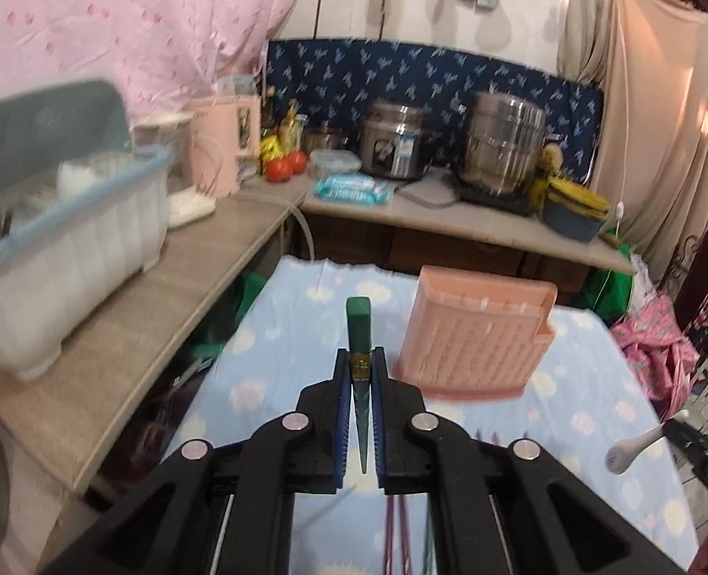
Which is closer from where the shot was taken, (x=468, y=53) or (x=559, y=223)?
(x=559, y=223)

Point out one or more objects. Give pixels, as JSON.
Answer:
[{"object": "green chopstick", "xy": [359, 331]}]

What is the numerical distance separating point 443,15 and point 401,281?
1.239 metres

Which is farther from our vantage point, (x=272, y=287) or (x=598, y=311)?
(x=598, y=311)

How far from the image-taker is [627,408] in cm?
37.2

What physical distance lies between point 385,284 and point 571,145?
3.606ft

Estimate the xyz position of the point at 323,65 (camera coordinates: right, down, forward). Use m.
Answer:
(-0.130, -0.907, 1.130)

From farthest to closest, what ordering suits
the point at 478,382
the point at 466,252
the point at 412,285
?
the point at 466,252 > the point at 412,285 > the point at 478,382

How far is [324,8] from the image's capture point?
1051 mm

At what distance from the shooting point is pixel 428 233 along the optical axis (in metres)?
0.926

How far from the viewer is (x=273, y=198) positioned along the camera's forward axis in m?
0.775

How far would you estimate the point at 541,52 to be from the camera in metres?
1.007

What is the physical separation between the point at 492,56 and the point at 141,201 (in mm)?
1428

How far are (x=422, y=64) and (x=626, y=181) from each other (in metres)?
0.994

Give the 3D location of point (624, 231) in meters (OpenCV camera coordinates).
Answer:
(1.290, -0.250, 1.168)

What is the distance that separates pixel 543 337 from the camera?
351mm

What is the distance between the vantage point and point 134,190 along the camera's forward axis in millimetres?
357

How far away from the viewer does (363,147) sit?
41.46 inches
